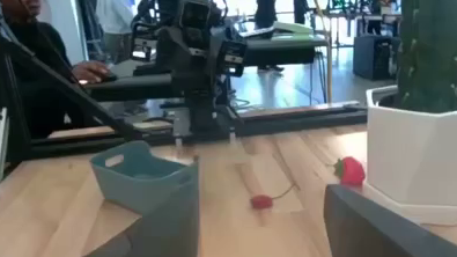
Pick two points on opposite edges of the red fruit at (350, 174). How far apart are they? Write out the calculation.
True size ≈ 4.3 cm
Opposite edges: (343, 159), (356, 185)
Size in pixels = √((356 − 343)² + (185 − 159)²) = 29 px
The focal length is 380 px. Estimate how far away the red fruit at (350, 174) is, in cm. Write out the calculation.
Depth = focal length × true size ÷ size in pixels = 380 × 4.3 ÷ 29 = 56.3 cm
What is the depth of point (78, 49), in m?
4.708
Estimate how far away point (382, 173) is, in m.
0.449
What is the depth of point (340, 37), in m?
4.580
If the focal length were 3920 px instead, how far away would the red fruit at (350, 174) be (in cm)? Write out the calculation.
Depth = focal length × true size ÷ size in pixels = 3920 × 4.3 ÷ 29 = 581.2 cm
